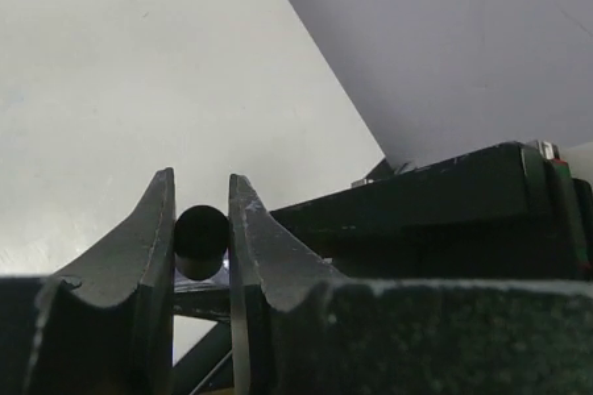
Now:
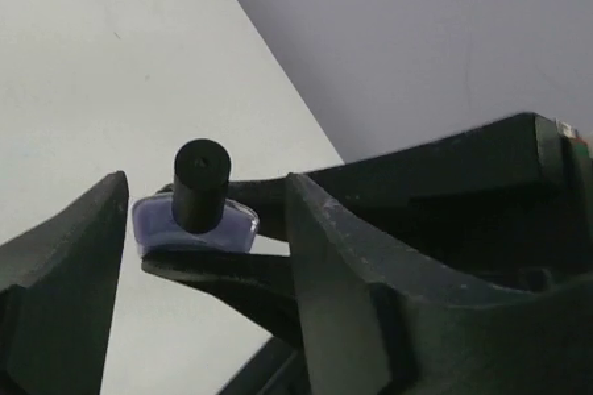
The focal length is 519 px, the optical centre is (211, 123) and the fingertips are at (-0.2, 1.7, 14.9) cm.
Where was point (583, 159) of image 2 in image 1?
[565, 181]
